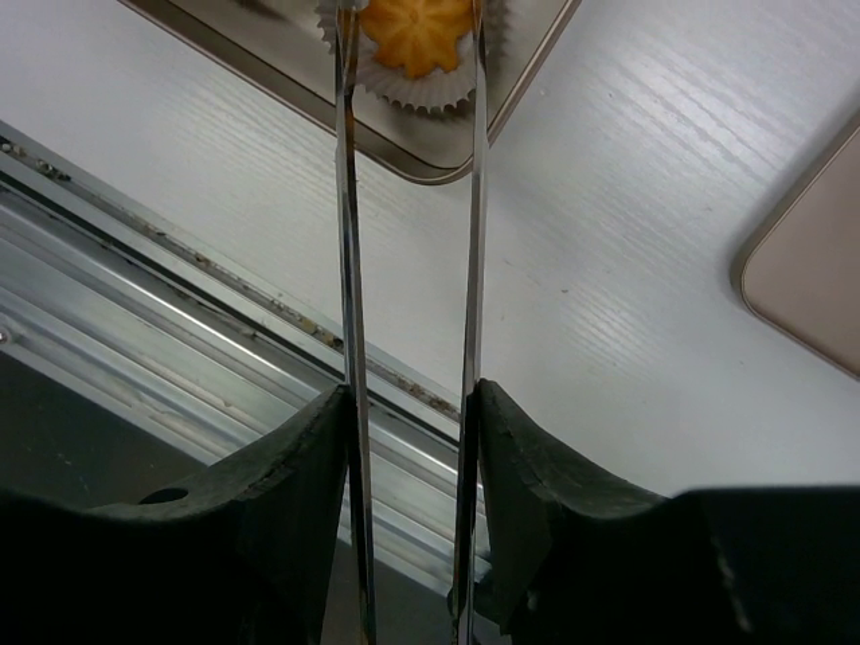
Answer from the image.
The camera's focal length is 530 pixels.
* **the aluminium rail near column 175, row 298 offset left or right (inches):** 5 left
